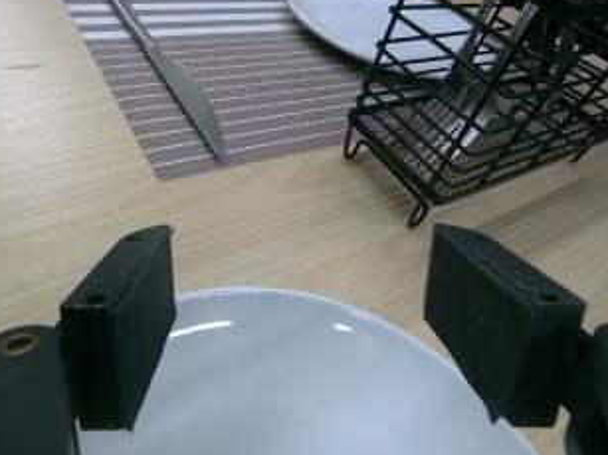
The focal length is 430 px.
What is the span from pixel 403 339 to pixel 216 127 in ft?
0.54

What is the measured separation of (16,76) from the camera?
246mm

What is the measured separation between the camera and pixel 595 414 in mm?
66

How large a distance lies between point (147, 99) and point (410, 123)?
0.16 meters

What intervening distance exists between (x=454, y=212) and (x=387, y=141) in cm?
6.5

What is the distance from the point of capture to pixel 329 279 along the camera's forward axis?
211mm

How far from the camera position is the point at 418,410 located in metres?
0.16

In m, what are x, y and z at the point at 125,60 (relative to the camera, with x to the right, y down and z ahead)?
(-0.124, -0.116, 0.285)

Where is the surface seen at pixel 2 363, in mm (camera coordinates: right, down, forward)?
(-43, 19, 57)

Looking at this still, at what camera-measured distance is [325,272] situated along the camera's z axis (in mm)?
214

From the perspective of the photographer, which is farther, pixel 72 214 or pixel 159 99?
pixel 159 99

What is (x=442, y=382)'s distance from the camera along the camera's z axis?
167 mm

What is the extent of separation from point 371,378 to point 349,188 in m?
0.12

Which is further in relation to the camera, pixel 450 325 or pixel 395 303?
pixel 395 303

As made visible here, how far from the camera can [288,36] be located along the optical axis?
0.37 m

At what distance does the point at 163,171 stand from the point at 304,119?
0.11 meters

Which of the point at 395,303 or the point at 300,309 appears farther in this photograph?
the point at 395,303

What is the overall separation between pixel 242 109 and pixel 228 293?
0.16 metres

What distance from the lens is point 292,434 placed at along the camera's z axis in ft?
0.49

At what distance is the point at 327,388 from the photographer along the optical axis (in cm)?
16.2

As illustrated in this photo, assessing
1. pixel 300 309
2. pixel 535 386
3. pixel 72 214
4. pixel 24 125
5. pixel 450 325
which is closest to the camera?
pixel 535 386

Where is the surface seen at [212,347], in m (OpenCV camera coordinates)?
(-0.033, 0.044, 0.154)

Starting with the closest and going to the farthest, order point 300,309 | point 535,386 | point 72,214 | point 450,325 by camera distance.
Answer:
point 535,386 → point 450,325 → point 300,309 → point 72,214
